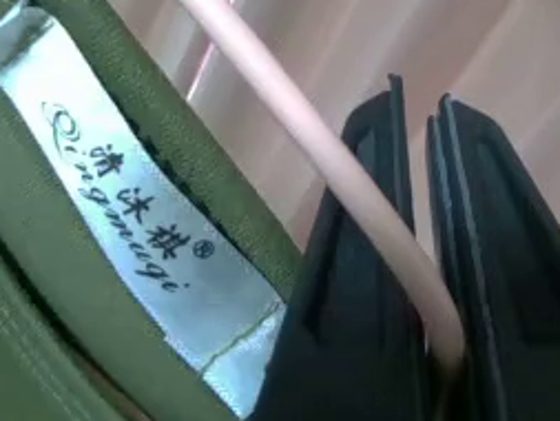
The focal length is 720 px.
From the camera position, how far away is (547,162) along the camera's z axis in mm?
749

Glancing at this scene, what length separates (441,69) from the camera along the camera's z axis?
75.3 cm

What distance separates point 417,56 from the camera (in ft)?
2.494

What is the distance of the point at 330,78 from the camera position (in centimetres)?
83.8
